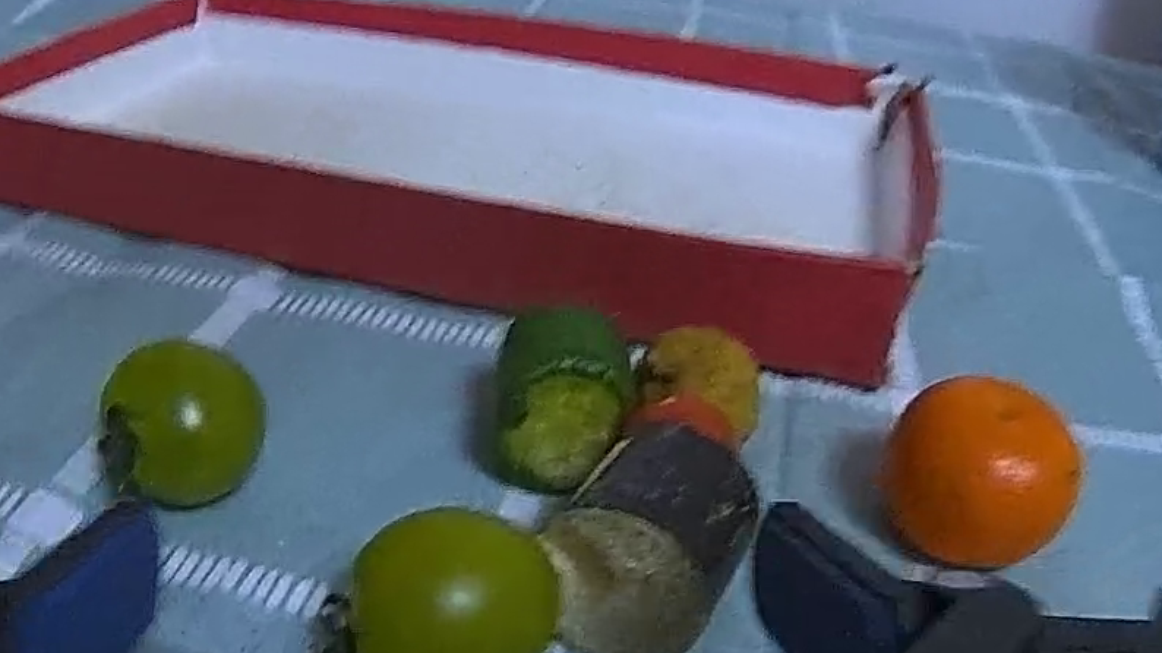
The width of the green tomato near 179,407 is 33 mm.
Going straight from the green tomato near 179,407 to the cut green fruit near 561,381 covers 76 mm.
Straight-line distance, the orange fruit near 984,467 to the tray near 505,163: 221 mm.
